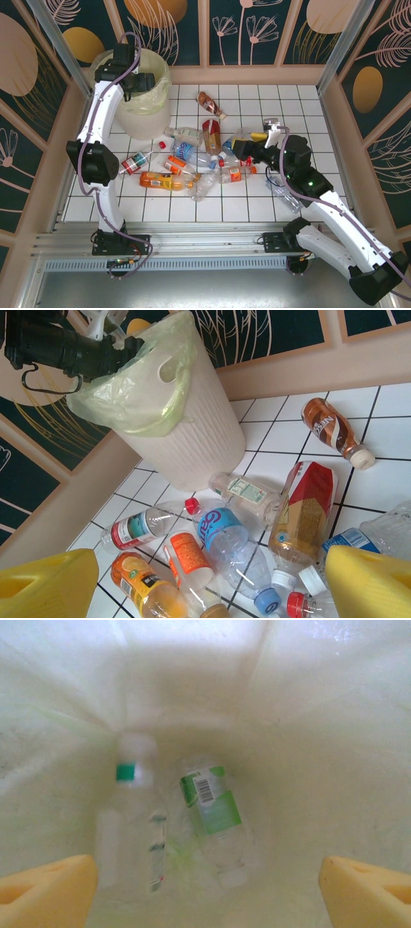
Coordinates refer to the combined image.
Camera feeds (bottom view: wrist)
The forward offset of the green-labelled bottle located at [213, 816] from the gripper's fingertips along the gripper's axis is 0.167 m.
